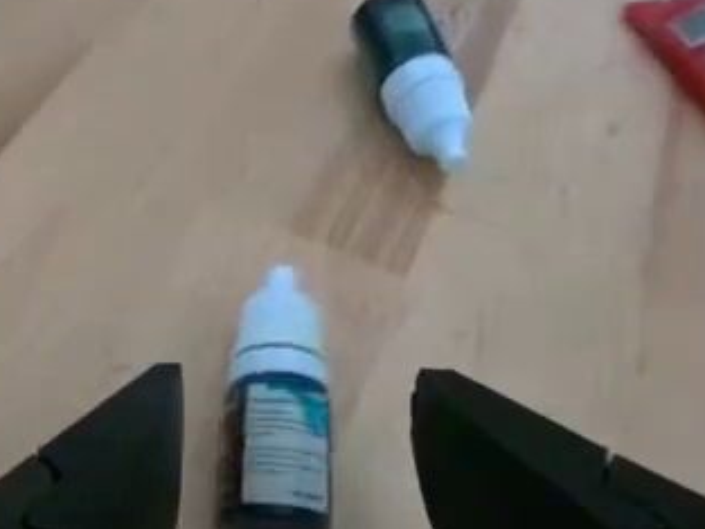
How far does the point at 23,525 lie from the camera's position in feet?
0.185

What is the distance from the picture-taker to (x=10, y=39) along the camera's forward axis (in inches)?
7.22

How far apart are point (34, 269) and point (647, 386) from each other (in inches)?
5.00

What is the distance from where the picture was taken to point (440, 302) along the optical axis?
0.518ft

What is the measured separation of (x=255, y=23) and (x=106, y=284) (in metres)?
0.092

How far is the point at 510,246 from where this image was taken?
169 millimetres

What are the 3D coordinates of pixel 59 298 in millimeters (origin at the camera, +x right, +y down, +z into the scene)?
(-61, 7, 143)

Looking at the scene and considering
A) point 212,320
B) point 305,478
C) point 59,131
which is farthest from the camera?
point 59,131

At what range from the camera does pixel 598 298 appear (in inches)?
6.48

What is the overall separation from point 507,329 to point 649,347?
0.094 feet

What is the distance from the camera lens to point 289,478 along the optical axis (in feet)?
0.381

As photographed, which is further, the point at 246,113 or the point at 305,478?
the point at 246,113

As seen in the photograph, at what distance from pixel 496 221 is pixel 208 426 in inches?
3.18

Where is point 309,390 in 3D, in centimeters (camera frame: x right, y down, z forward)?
(-0.8, 2.2, 12.6)

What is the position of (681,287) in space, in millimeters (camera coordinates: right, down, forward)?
(69, 5, 170)

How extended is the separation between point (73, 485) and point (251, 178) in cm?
11.2

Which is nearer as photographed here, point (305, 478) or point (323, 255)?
point (305, 478)

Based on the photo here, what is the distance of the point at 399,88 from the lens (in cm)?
17.1

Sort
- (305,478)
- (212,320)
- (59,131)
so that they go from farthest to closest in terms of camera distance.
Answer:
(59,131)
(212,320)
(305,478)

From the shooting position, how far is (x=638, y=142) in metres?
0.194

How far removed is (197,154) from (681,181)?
0.115 m

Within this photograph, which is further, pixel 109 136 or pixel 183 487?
pixel 109 136

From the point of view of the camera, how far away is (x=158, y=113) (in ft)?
0.578
